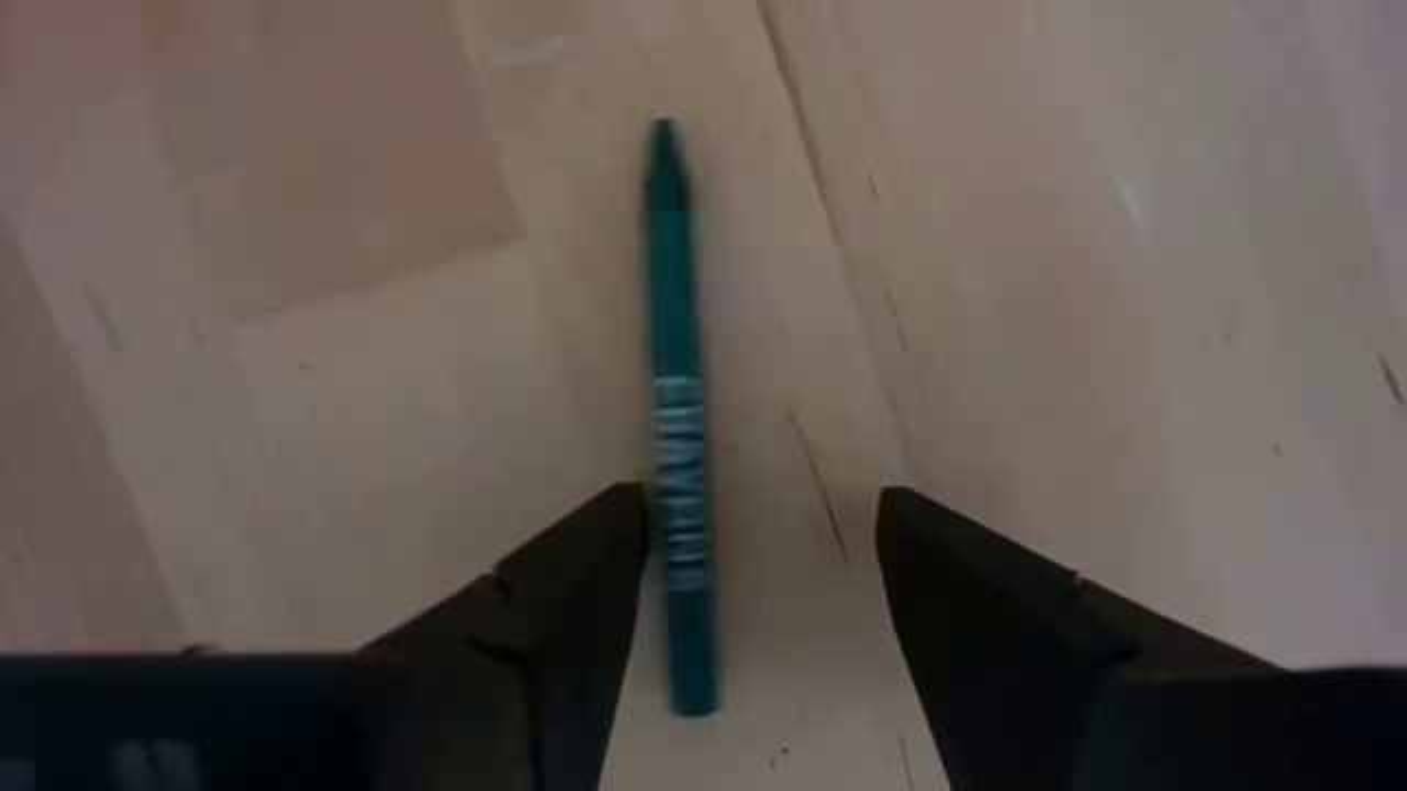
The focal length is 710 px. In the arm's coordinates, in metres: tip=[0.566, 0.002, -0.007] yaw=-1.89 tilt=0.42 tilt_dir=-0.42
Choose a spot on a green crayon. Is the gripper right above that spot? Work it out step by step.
Green crayon: pixel (676, 418)
Where the gripper would land: (773, 526)
Error right in the picture ≈ -0.015 m
Error up in the picture ≈ 0.016 m
Picture right, in the arm's axes = (cos(yaw), sin(yaw)) = (cos(-1.89), sin(-1.89)) = (-0.314, -0.949)
Picture up, in the arm's axes = (-sin(yaw), cos(yaw)) = (0.949, -0.314)
Move = error right × picture right + error up × picture up = -0.015 × (-0.314, -0.949) + 0.016 × (0.949, -0.314) = (0.020, 0.009) m
New position = tip + move = (0.566, 0.002) + (0.020, 0.009) = (0.586, 0.011) m
Length of the move = √(0.020² + 0.009²) = 0.022 m
Lined up (within 0.02 m)? 0.022 ≥ 0.02, so no
